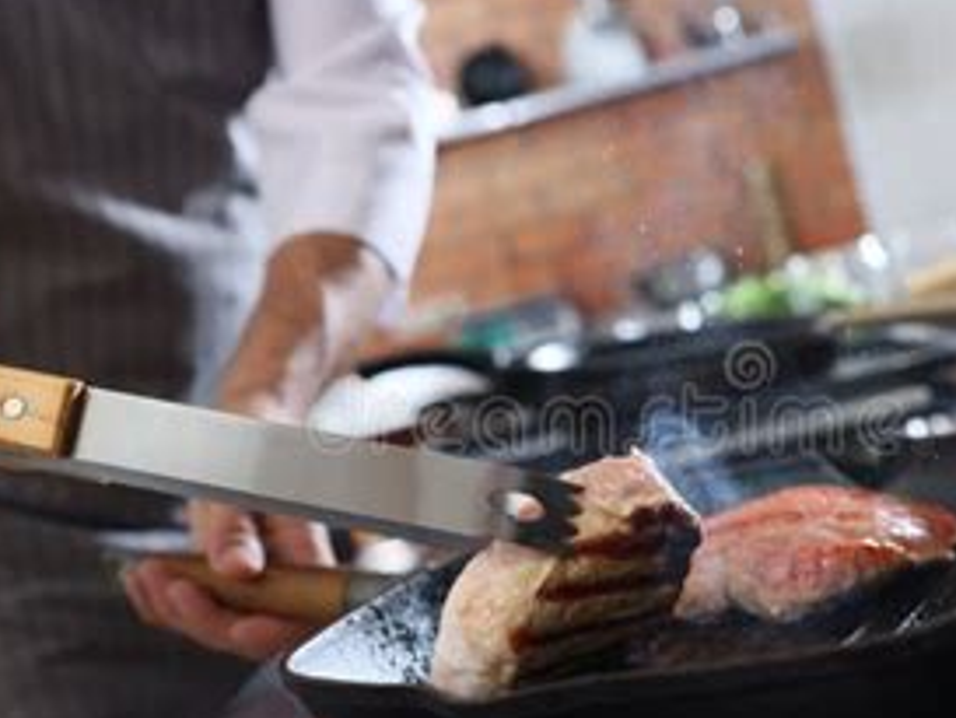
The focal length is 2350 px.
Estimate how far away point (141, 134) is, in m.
1.39
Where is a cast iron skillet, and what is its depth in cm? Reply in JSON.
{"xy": [810, 674], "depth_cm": 72.5}
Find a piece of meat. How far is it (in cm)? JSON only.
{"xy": [810, 551], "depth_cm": 87.1}
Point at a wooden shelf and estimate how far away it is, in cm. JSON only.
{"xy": [618, 89], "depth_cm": 393.7}
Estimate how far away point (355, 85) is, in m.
1.39
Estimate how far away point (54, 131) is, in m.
1.35
